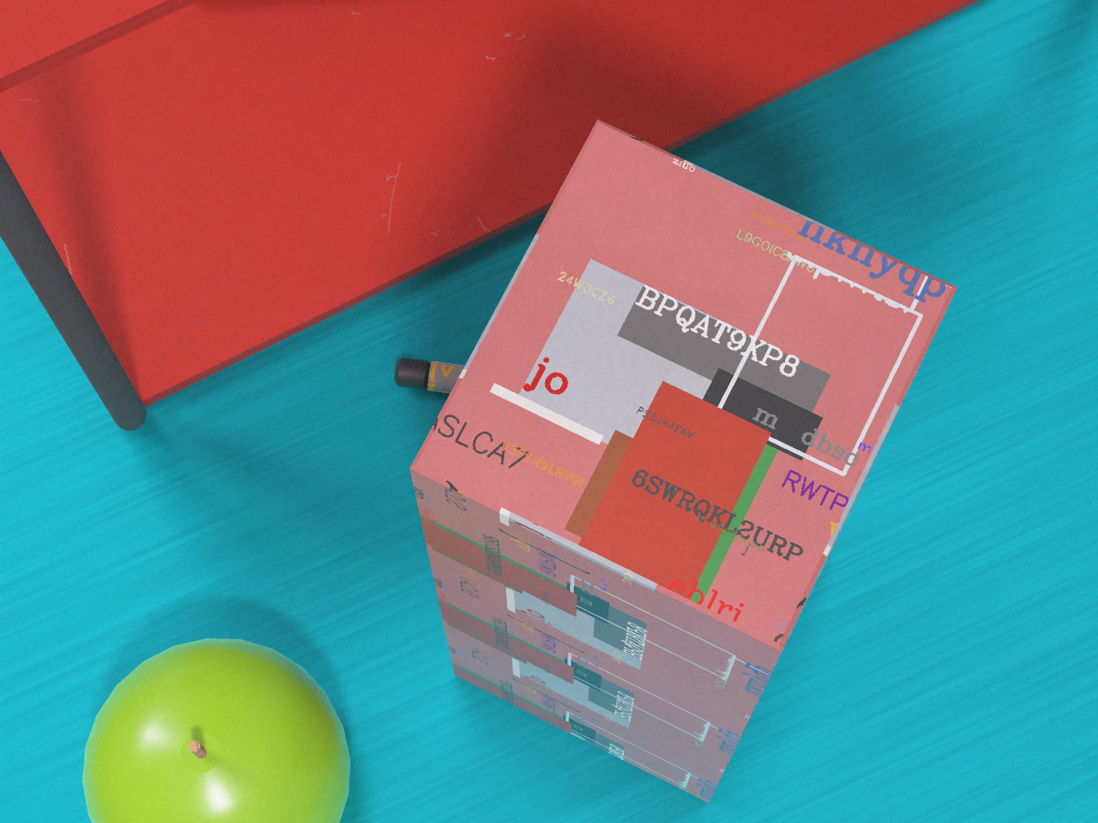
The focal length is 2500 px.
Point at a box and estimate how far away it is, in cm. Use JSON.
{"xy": [661, 452], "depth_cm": 41.6}
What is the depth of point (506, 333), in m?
0.422
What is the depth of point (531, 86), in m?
0.643
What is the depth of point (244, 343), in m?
0.624
